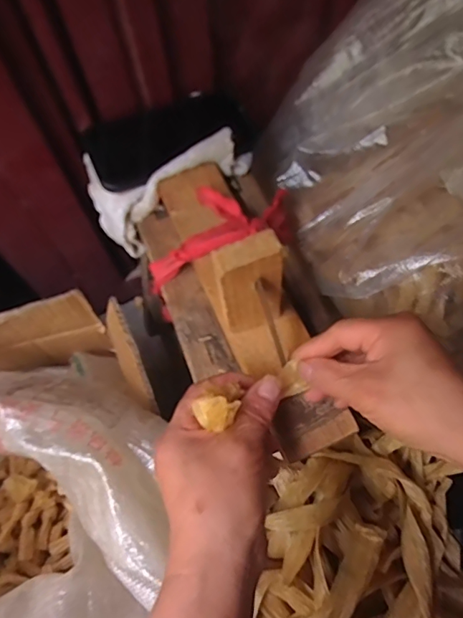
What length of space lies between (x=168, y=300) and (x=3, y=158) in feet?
0.742

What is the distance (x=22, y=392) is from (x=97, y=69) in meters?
0.308

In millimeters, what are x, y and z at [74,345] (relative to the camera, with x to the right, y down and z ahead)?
(-196, 45, 584)

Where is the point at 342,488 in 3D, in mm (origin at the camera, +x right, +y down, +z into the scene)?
(120, 194, 508)

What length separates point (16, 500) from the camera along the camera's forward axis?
0.556m

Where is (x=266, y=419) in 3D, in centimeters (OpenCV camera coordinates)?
(2.2, 6.9, 29.5)

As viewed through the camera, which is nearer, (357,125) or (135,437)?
(135,437)

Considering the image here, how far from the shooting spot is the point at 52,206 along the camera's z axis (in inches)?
21.30

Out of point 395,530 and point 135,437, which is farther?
point 395,530

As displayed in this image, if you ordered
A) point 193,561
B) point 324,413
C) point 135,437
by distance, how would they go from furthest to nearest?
point 135,437 > point 324,413 > point 193,561

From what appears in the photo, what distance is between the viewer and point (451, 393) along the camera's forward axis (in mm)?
258

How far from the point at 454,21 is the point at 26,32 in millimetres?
367

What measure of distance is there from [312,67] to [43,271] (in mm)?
415

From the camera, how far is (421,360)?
266 millimetres

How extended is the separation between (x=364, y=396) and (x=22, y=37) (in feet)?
1.286

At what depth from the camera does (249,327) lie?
1.221 feet

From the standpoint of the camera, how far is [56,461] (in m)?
0.363

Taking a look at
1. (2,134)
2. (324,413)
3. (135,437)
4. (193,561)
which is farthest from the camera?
(2,134)

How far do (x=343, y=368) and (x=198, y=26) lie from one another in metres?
0.360

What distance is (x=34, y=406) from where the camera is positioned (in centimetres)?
38.1

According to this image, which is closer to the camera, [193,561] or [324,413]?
[193,561]

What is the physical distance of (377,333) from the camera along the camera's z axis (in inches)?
11.31

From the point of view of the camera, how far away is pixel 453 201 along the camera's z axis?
421 millimetres
